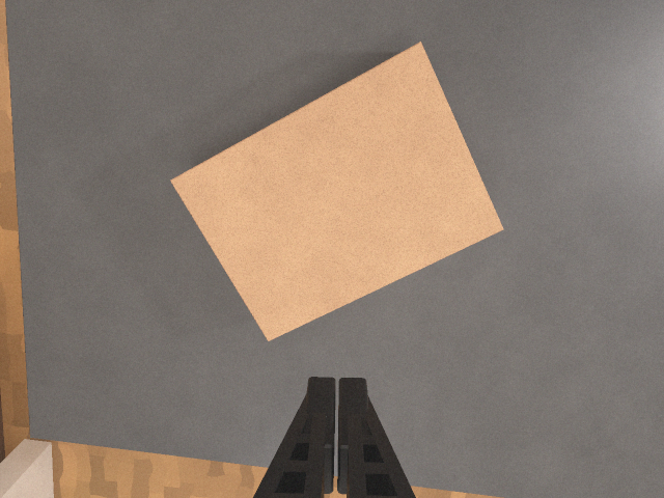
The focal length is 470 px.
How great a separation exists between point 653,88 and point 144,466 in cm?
175.9

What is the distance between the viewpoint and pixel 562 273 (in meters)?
0.42

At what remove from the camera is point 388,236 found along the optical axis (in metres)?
0.35

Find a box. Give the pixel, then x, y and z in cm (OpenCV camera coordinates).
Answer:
(341, 195), at (0.7, -3.9, 34.8)

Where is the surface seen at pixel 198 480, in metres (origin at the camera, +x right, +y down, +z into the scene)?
(-0.459, 0.798, 1.622)

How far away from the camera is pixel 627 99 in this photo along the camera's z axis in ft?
1.23

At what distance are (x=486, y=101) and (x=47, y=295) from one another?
1.390 feet

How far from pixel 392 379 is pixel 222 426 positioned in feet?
0.58

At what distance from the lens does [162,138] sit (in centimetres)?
39.5

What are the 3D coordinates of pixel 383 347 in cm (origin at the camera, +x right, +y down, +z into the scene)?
(4.8, 9.2, 44.1)

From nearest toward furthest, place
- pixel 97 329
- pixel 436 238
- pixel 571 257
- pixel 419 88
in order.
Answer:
1. pixel 419 88
2. pixel 436 238
3. pixel 571 257
4. pixel 97 329

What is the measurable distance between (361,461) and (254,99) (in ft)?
1.13

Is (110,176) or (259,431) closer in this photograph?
(110,176)

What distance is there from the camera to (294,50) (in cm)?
37.3

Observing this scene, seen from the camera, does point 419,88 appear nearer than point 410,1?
Yes

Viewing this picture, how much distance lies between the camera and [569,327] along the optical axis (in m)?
0.43

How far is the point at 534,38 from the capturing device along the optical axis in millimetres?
366

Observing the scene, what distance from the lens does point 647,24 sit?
0.36 m
